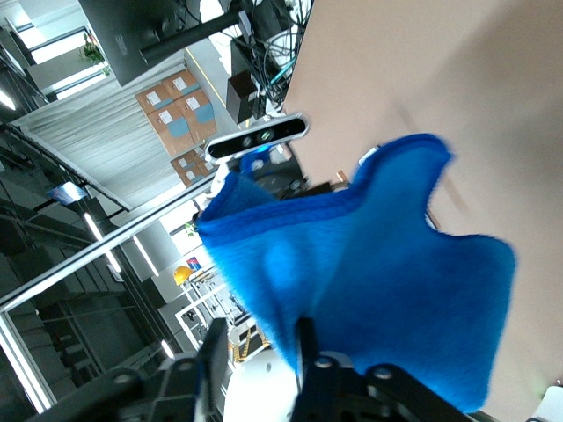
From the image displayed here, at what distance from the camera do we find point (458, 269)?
17.3 cm

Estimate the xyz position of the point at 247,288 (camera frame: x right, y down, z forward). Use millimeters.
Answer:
(-16, 34, 152)

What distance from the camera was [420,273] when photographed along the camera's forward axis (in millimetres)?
173

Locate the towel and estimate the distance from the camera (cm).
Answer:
[378, 281], 16.9 cm

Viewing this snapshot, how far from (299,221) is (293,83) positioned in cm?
95.3

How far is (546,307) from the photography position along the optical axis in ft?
2.035

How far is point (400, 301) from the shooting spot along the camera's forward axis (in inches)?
6.70

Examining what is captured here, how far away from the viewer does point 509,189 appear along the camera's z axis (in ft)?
1.817

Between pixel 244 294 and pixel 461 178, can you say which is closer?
pixel 244 294

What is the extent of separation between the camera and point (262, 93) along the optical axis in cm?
117.7

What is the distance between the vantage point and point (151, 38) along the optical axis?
3.376 feet

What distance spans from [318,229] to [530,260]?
0.613m

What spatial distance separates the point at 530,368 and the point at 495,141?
1.850ft

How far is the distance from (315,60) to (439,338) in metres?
0.812

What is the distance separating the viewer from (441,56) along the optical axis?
0.533m

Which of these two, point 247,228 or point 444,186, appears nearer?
point 247,228

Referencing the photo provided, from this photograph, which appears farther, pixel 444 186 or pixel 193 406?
pixel 444 186

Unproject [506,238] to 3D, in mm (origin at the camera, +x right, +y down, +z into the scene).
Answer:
(407, 48, 617)
